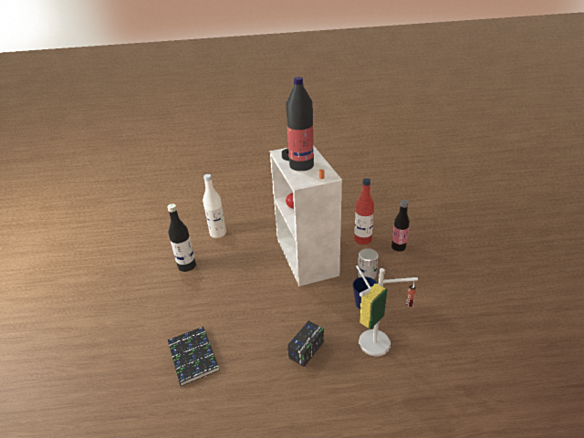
Distance from the book at (192,356) to the bottle at (181,242)? 0.46 metres
Distance from the can at (368,263) to point (305,179)? 0.41 metres
Distance from point (296,337) to point (304,97)? 0.77 metres
Distance from point (192,228) to point (299,359)? 0.91 metres
Distance from point (388,345) to point (378,285)? 0.29 metres
Need the farther of the book at (192,356) and the can at (368,263) from the camera. the can
Point (299,359) nearer to the lens than the bottle at (181,242)? yes
How much distance separates the camera from point (296,337)? 1.33 metres
